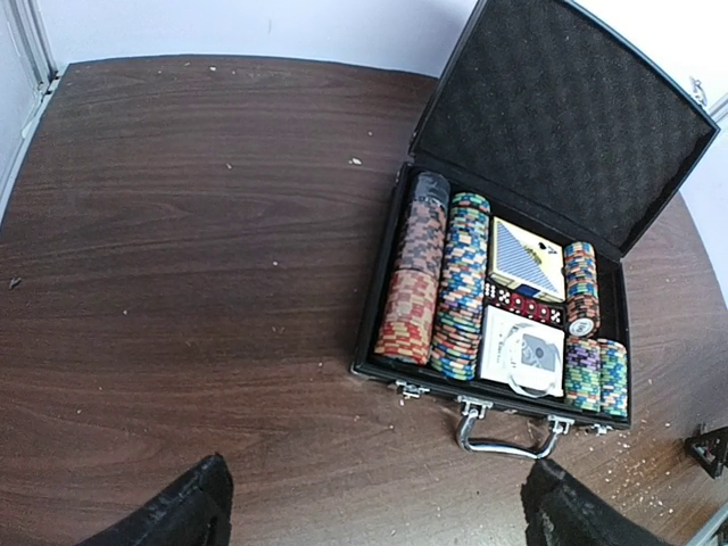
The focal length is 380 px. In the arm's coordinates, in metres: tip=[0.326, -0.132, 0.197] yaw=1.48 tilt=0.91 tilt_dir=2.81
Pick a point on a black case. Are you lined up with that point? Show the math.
Black case: at (549, 118)
Going straight down, the gripper lands at: (301, 465)
Gap right in the image ≈ 0.191 m
Gap up in the image ≈ 0.291 m
Image right, in the arm's axes = (cos(yaw), sin(yaw)) = (cos(1.48), sin(1.48)) = (0.091, 0.996)
Image up, in the arm's axes = (-sin(yaw), cos(yaw)) = (-0.996, 0.091)
Move = gap right × image right + gap up × image up = 0.191 × (0.091, 0.996) + 0.291 × (-0.996, 0.091) = (-0.272, 0.217) m
Goal = tip + move = (0.326, -0.132) + (-0.272, 0.217) = (0.054, 0.085) m
Length of the move = √((-0.272)² + 0.217²) = 0.348 m
Lined up (within 0.02 m)? 0.348 ≥ 0.02, so no
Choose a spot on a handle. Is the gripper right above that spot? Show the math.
Handle: at (473, 410)
Going straight down, the gripper lands at: (301, 465)
Gap right in the image ≈ 0.130 m
Gap up in the image ≈ 0.044 m
Image right, in the arm's axes = (cos(yaw), sin(yaw)) = (cos(1.48), sin(1.48)) = (0.091, 0.996)
Image up, in the arm's axes = (-sin(yaw), cos(yaw)) = (-0.996, 0.091)
Move = gap right × image right + gap up × image up = 0.130 × (0.091, 0.996) + 0.044 × (-0.996, 0.091) = (-0.032, 0.133) m
Goal = tip + move = (0.326, -0.132) + (-0.032, 0.133) = (0.294, 0.001) m
Length of the move = √((-0.032)² + 0.133²) = 0.137 m
Lined up (within 0.02 m)? 0.137 ≥ 0.02, so no
